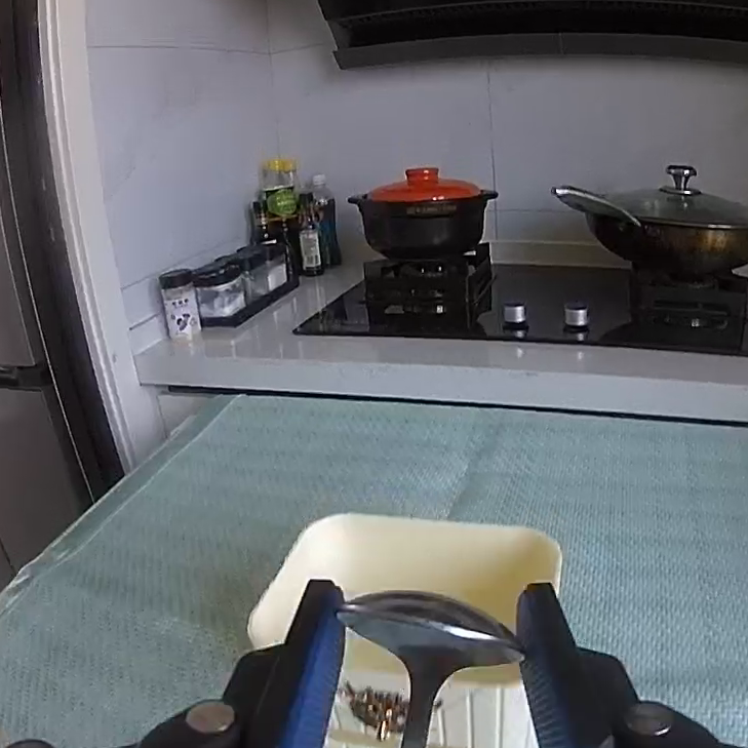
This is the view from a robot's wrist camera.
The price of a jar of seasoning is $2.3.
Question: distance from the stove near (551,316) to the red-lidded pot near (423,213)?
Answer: 25.6 cm

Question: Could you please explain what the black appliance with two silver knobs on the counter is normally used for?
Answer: It is a stove, normally used for cooking food.

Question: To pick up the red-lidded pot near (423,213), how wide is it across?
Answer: 20.8 cm

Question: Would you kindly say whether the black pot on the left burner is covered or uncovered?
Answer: The pot is covered with its lid.

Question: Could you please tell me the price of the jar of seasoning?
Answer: $2.3

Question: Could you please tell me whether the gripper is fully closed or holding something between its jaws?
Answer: The gripper is partly open, with its jaws holding a shiny metal utensil.

